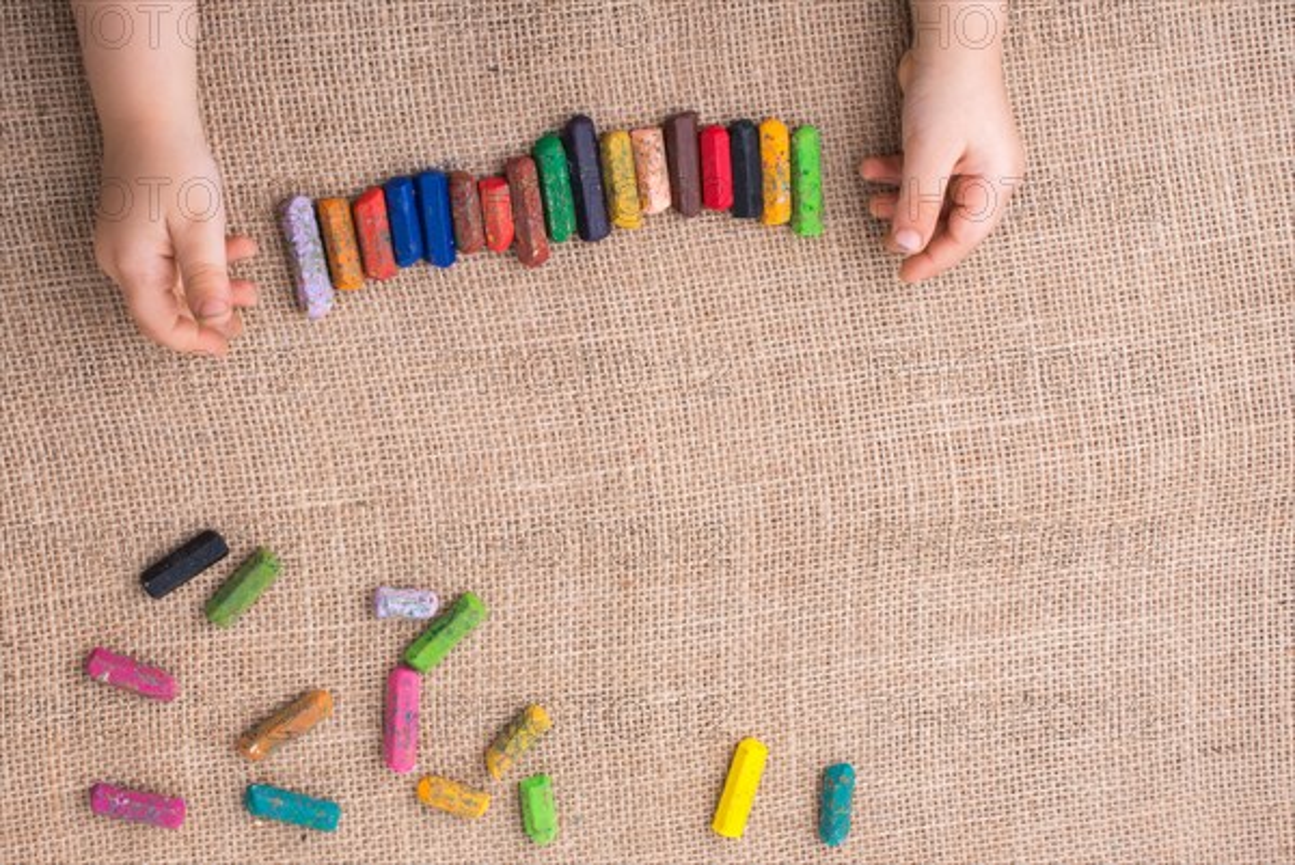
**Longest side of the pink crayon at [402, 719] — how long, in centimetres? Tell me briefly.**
It comes to about 4.0 centimeters.

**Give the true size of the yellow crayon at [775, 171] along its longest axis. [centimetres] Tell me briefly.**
close to 4.0 centimeters

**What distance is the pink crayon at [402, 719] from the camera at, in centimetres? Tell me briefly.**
It's about 82.8 centimeters away.

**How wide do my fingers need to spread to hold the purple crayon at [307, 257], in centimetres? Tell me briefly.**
Best guess: 1.1 centimeters.

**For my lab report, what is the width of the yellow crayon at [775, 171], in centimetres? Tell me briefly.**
Approximately 1.1 centimeters.

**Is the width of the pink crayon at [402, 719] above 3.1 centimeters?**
No

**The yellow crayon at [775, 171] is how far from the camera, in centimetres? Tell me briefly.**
Maybe 81.8 centimeters.

